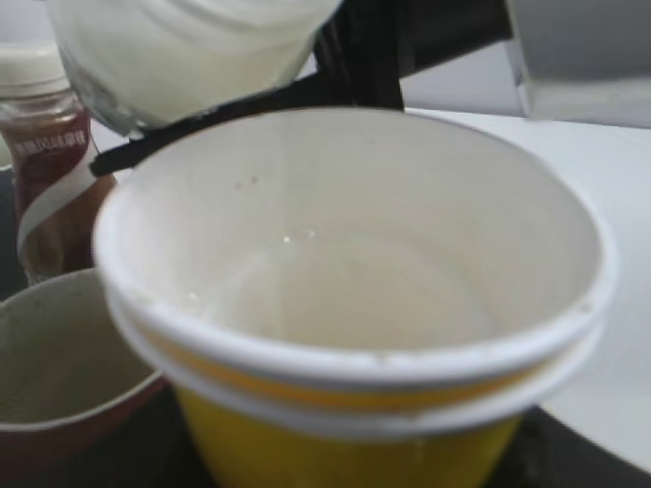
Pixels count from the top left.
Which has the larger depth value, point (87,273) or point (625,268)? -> point (625,268)
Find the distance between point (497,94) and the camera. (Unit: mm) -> 612 mm
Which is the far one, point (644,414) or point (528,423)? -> point (644,414)
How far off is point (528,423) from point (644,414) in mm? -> 193 mm
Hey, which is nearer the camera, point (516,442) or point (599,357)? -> point (516,442)
